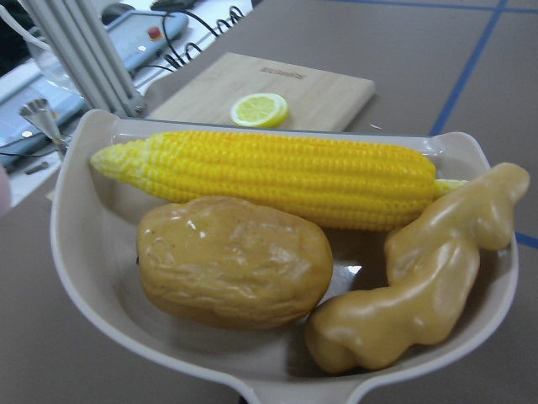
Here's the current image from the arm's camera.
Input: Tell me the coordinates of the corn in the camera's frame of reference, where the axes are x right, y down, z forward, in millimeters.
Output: (35, -9, 182)
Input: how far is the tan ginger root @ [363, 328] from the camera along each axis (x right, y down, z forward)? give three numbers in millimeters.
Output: (36, 47, 148)
